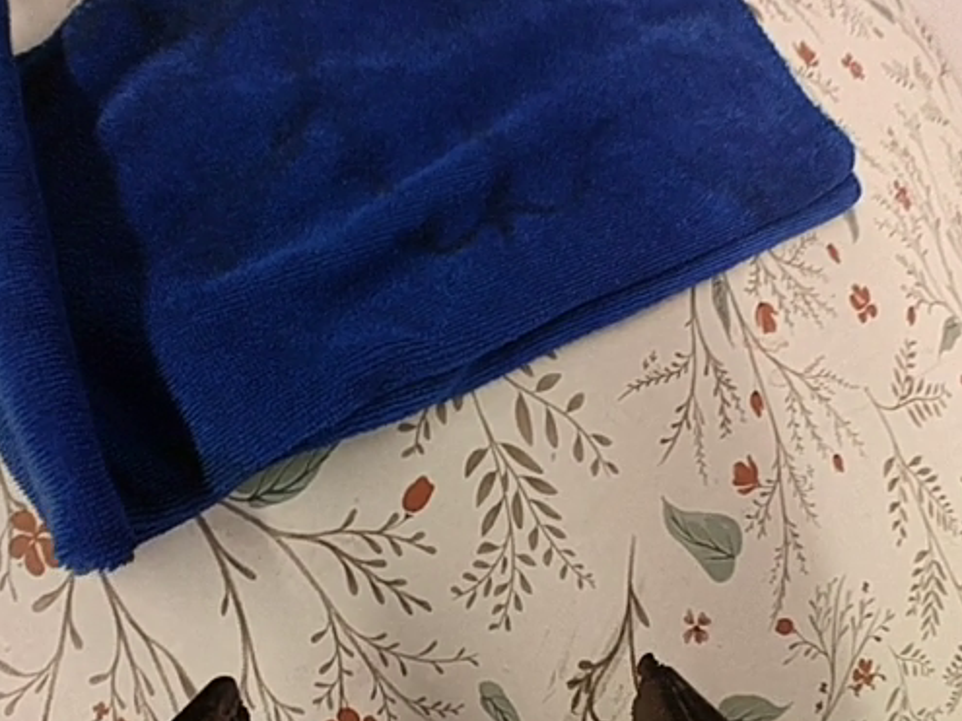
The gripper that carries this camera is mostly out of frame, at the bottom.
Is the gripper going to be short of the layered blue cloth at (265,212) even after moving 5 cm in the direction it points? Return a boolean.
True
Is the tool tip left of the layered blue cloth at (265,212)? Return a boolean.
False
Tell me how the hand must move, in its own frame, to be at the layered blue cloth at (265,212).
4.2 cm left, then 5.6 cm up, then 9.4 cm forward
